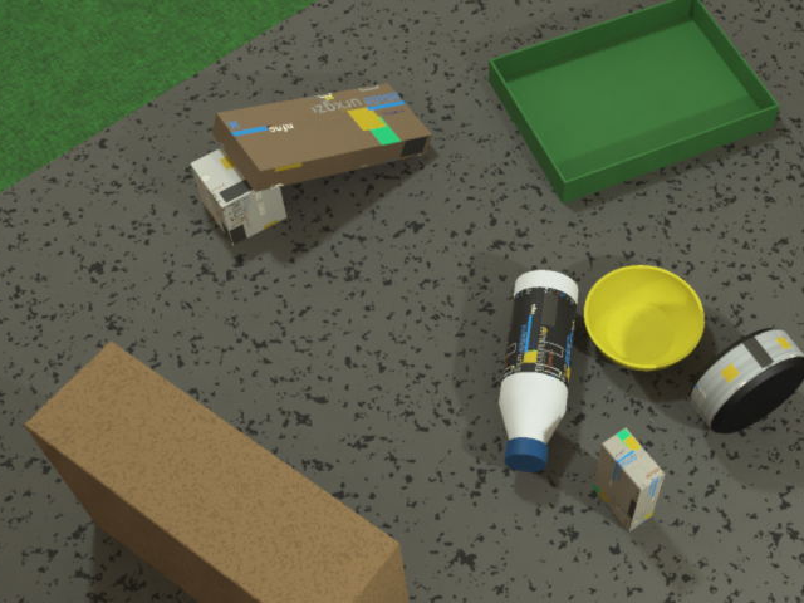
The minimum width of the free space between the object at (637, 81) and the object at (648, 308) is 3.6 inches.
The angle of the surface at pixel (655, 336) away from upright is 90 degrees.
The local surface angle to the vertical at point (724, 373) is 50 degrees.
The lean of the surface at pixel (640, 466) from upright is 90 degrees.
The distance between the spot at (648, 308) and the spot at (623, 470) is 7.4 inches.
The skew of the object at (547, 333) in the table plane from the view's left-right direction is 80 degrees.
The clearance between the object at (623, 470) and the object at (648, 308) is 2.9 inches.
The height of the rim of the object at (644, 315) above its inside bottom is 1.0 inches.
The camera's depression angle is 58 degrees.
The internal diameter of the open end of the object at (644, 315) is 3.4 inches.
